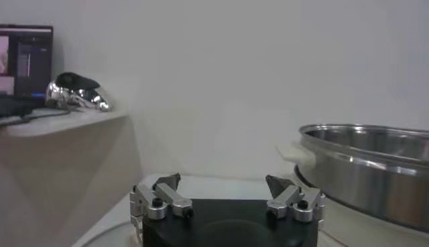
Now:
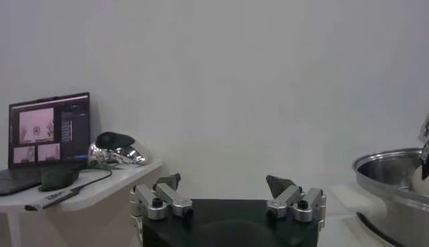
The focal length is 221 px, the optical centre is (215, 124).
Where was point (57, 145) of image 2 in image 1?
[12, 79]
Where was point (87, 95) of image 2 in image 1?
[50, 30]
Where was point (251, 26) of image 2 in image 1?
out of view
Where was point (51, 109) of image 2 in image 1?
[6, 37]
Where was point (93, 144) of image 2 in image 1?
[52, 83]
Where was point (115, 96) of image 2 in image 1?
[83, 37]
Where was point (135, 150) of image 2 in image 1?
[99, 96]
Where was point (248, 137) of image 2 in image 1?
[215, 99]
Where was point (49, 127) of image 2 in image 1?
[2, 57]
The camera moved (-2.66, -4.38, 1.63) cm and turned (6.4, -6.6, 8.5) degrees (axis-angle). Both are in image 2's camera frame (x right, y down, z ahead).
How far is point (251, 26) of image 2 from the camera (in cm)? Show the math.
Same point in image 1: out of view, so can't triangulate
Estimated depth ≈ 65.5 cm
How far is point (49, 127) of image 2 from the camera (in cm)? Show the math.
Same point in image 1: (2, 57)
Lens distortion: small
With the camera's turn undone = (2, 57) rotated by (-6.4, 6.6, -8.5) degrees = (45, 115)
Shift in y = 115 - 127 = -12 px
Pixels from centre = 115 - 124 = -9 px
Depth = (focal length * move down - pixels from centre * move ahead) / shift = (221 * (-4.38) - (-9) * 1.63) / (-12) = (-967.98 - (-14.67)) / (-12) = -953.31 / (-12) = 79.4 cm
